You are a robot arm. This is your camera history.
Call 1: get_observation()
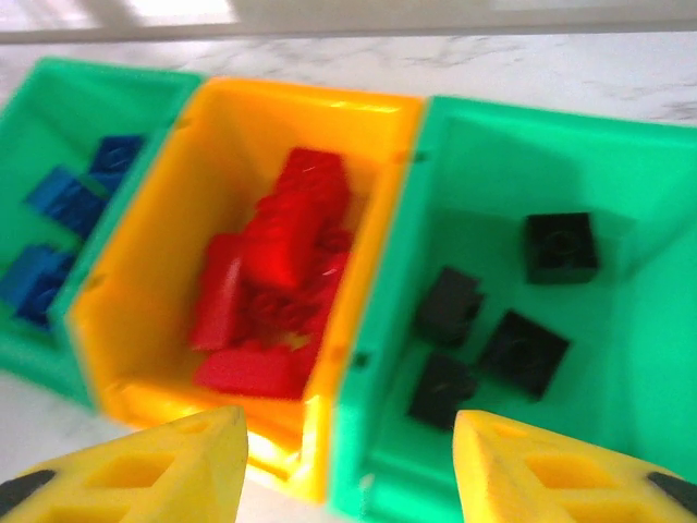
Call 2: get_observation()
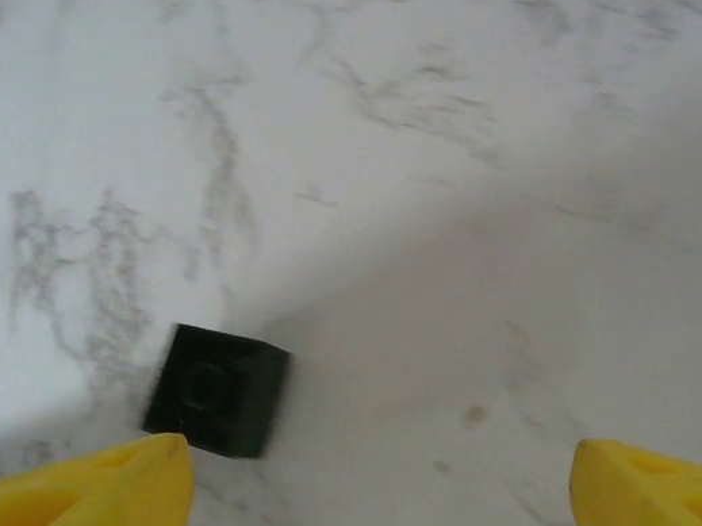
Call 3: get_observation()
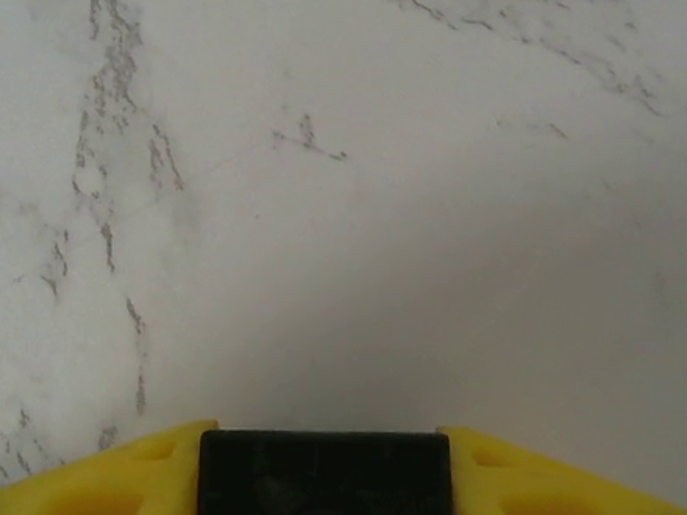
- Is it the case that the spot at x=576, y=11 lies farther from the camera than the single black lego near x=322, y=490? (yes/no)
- yes
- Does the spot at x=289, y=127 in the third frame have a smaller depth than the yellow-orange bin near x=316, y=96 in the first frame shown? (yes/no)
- yes
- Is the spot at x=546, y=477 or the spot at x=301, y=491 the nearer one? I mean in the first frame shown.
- the spot at x=546, y=477
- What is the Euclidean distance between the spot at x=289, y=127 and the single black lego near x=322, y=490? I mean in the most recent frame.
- about 6.6 cm
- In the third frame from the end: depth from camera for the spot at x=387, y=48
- about 32.2 cm
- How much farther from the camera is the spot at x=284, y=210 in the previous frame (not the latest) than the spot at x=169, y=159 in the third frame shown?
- 7.5 cm
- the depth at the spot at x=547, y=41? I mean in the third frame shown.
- about 11.7 cm
